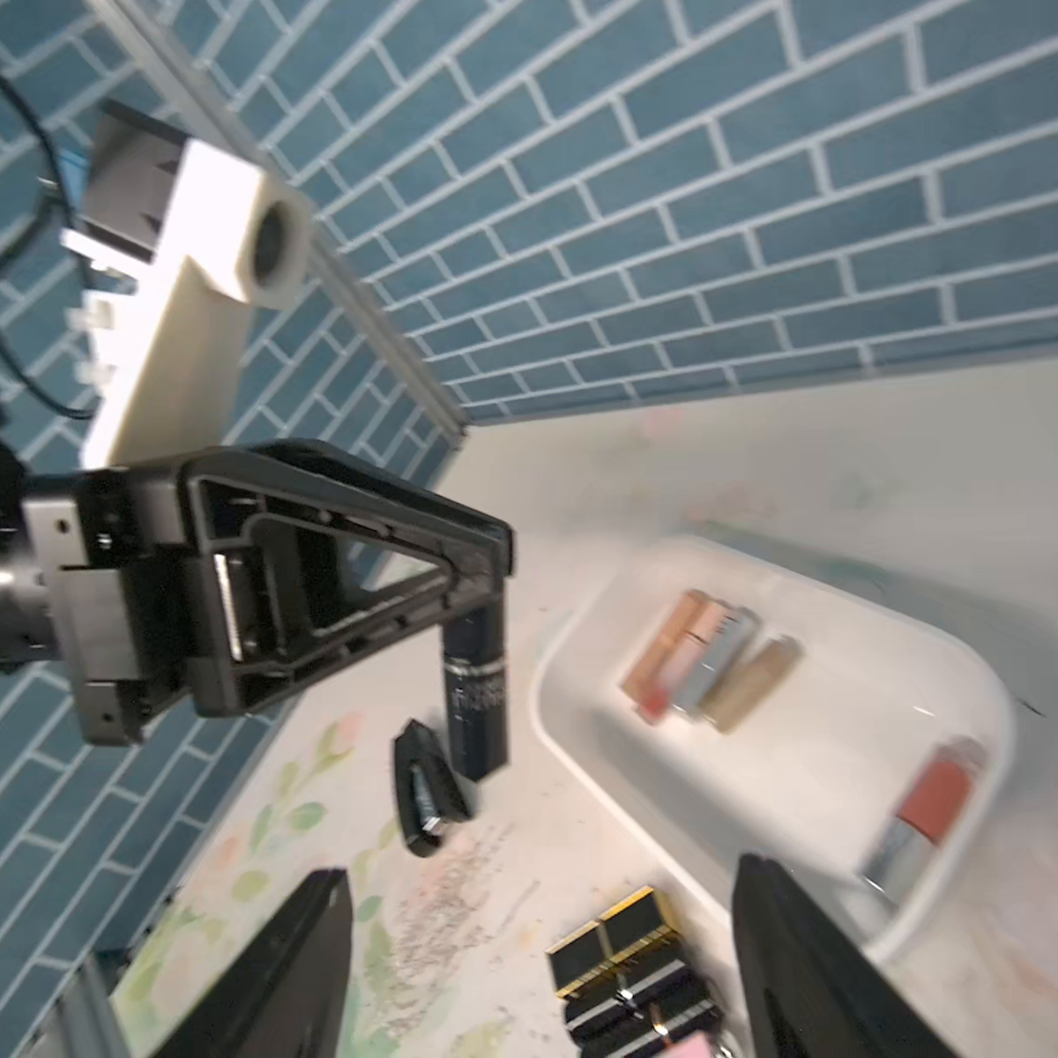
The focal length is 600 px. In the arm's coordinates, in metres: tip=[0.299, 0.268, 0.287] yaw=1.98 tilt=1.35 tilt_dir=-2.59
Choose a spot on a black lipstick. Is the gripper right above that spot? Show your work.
Black lipstick: pixel (476, 696)
Going straight down, the gripper lands: below the picture
Error right in the picture ≈ -0.045 m
Error up in the picture ≈ 0.074 m
Picture right, in the arm's axes = (cos(yaw), sin(yaw)) = (cos(1.98), sin(1.98)) = (-0.398, 0.917)
Picture up, in the arm's axes = (-sin(yaw), cos(yaw)) = (-0.917, -0.398)
Move = error right × picture right + error up × picture up = -0.045 × (-0.398, 0.917) + 0.074 × (-0.917, -0.398) = (-0.050, -0.071) m
Target = tip + move = (0.299, 0.268) + (-0.050, -0.071) = (0.249, 0.197) m
Length of the move = √((-0.050)² + (-0.071)²) = 0.087 m
Lined up (within 0.02 m)? 0.087 ≥ 0.02, so no
